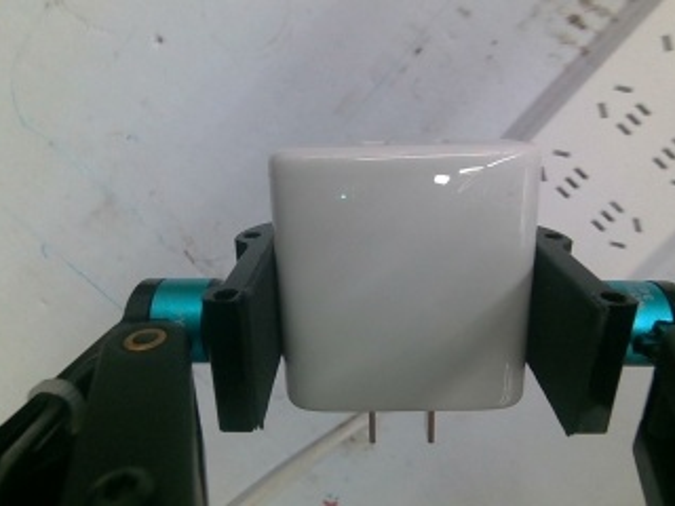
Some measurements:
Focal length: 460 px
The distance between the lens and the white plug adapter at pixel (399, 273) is 92mm.
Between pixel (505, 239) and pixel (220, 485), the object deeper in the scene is pixel (220, 485).
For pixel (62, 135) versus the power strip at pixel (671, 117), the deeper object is pixel (62, 135).
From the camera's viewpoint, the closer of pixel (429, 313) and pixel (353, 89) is pixel (429, 313).
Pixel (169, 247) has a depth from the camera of 287mm.
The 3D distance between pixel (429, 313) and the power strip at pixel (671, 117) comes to 214mm.
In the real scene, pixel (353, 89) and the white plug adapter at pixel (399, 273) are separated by 197mm, point to point.
